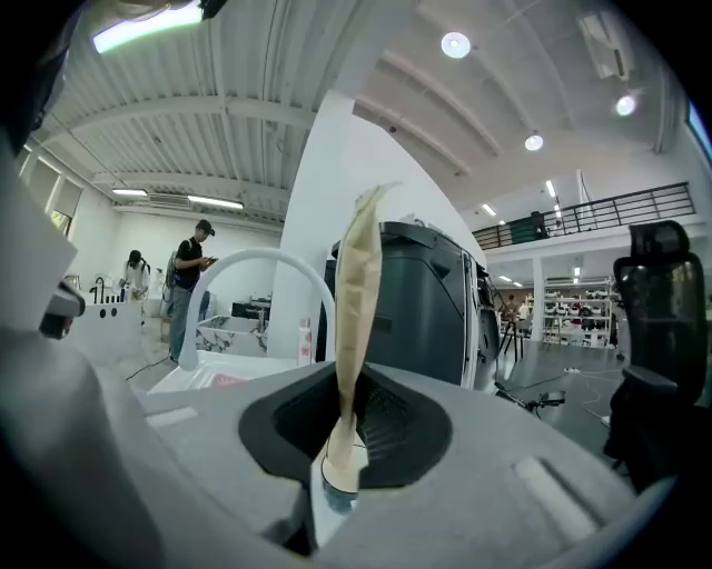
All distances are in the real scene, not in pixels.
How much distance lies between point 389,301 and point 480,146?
21.041 feet

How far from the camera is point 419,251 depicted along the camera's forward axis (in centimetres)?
50.2

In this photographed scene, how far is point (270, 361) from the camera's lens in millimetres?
569

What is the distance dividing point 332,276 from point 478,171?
20.866 ft

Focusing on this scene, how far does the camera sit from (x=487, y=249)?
14.051ft

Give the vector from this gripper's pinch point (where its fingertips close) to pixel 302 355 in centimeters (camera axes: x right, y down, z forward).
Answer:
(-15.3, 17.6, 37.4)

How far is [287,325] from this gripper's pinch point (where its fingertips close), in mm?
723

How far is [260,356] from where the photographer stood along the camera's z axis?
2.667 ft

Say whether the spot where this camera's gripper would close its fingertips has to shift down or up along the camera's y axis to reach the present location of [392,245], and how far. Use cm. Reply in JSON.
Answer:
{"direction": "up", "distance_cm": 17.3}

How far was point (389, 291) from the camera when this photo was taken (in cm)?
52.1

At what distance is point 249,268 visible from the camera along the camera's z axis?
12.358 ft

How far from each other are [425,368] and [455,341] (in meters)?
0.166

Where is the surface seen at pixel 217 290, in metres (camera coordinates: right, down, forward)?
(-3.250, 0.232, 3.366)

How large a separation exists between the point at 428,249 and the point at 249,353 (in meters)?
0.989

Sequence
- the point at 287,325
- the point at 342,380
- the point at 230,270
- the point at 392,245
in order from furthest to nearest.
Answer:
1. the point at 230,270
2. the point at 287,325
3. the point at 392,245
4. the point at 342,380

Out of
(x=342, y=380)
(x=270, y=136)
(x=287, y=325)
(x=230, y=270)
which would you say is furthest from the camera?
(x=230, y=270)

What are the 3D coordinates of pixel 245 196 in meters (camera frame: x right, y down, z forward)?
(-2.092, -1.637, 2.712)

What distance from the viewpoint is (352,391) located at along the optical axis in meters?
0.086

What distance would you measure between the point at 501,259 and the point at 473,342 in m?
5.023

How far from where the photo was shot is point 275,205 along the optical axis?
3.269 meters

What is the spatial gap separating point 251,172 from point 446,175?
19.192ft

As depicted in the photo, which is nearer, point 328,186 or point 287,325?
point 287,325

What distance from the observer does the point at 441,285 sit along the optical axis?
505 mm

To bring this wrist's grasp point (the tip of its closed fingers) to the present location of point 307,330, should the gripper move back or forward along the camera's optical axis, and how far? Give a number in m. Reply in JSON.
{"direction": "forward", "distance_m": 0.393}

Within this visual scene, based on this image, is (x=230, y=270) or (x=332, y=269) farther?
(x=230, y=270)

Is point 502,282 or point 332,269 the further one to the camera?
point 502,282

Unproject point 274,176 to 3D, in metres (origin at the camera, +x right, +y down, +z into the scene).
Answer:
(-1.306, -1.722, 2.348)
